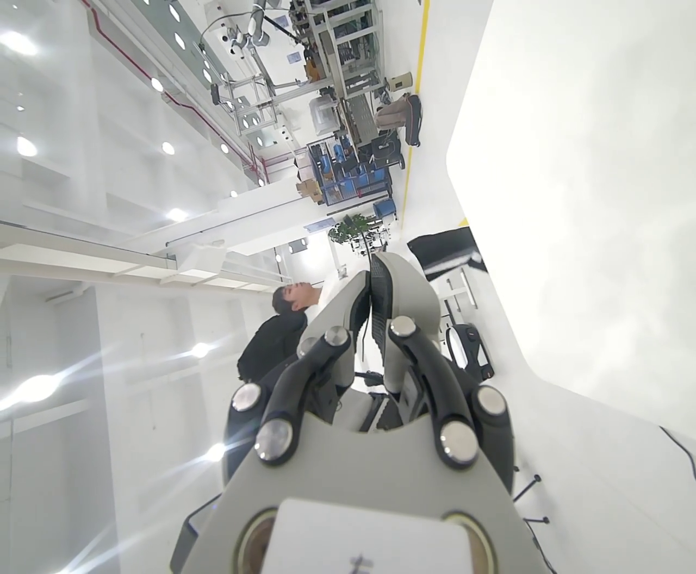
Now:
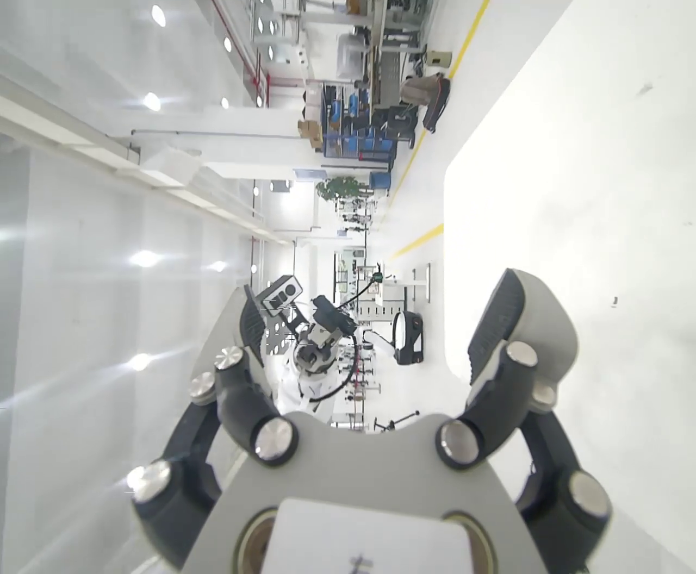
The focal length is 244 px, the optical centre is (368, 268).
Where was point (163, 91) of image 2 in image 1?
[183, 202]
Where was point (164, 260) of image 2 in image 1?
[215, 346]
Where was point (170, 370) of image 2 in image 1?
hidden
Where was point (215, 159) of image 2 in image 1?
[237, 242]
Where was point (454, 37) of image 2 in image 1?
[407, 58]
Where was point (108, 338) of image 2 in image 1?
[183, 437]
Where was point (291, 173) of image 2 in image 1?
[303, 231]
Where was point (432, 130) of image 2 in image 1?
[416, 144]
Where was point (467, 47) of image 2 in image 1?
[423, 61]
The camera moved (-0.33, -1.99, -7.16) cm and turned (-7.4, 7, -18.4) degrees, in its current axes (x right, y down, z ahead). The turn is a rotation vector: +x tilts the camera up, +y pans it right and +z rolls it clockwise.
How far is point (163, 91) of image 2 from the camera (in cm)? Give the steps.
In image 1: (183, 202)
Lens distortion: small
With the camera's turn undone = (183, 202) rotated by (7.4, -7, 18.4) degrees = (159, 86)
Shift in y = 86 - 91 = -5 px, too small to triangulate
Depth by eye ~ 448.7 cm
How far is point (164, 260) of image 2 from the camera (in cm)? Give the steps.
In image 1: (215, 346)
Lens distortion: small
With the camera's turn undone = (215, 346) rotated by (7.4, -7, 18.4) degrees = (160, 258)
Shift in x = 160 - 164 = -4 px, too small to triangulate
Depth by eye ~ 521.7 cm
